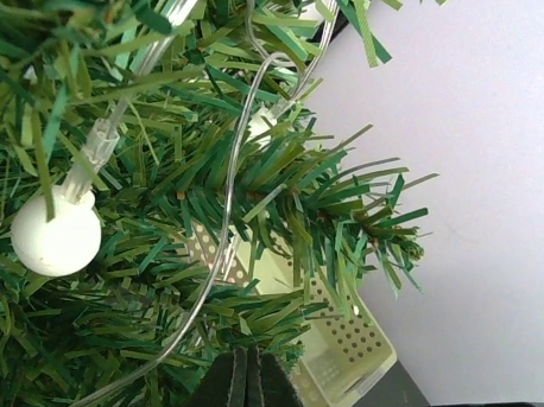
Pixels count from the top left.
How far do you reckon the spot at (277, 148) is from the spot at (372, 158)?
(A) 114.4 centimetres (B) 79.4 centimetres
(B) 79.4 centimetres
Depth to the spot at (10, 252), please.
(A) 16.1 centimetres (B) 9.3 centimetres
(B) 9.3 centimetres
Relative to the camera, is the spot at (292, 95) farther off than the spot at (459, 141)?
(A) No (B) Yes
(A) No
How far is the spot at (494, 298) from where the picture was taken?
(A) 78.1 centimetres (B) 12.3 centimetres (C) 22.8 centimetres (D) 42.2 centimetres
(A) 78.1 centimetres
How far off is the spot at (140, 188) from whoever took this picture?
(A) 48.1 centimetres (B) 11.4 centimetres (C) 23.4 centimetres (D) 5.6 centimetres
(B) 11.4 centimetres
